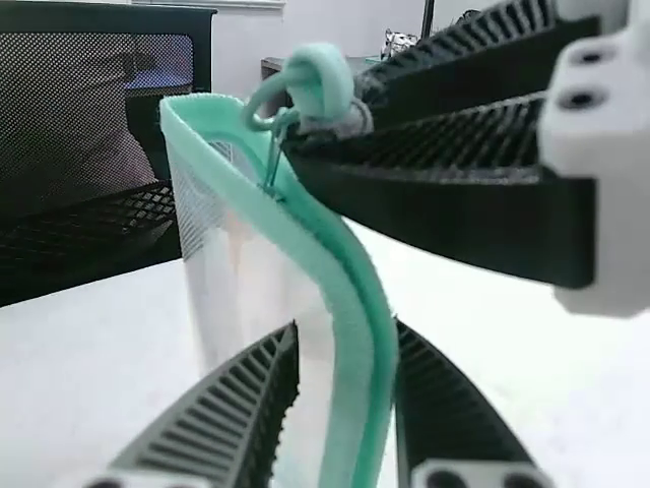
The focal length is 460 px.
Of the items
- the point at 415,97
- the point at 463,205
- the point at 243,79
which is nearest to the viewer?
the point at 463,205

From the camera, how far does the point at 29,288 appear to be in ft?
2.166

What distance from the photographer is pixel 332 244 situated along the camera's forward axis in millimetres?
107

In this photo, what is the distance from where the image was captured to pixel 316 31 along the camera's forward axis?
2.270 m

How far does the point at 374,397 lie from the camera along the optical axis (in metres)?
0.112

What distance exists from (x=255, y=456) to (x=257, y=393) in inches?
0.64

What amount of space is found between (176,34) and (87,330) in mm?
422

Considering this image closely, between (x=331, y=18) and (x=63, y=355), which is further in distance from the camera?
(x=331, y=18)

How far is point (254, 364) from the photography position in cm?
11.3

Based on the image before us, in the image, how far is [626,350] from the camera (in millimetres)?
389

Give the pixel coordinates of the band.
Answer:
[350, 306]

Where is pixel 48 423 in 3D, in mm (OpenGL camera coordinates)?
(-195, -128, -324)

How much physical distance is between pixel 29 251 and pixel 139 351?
1.216 ft

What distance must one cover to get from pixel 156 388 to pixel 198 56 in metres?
0.489

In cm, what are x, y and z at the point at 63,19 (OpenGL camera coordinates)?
(-30.8, 26.2, -54.2)

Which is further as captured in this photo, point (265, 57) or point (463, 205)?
point (265, 57)

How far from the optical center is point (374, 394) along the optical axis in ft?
0.367

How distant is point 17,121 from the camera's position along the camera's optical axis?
58.4 cm
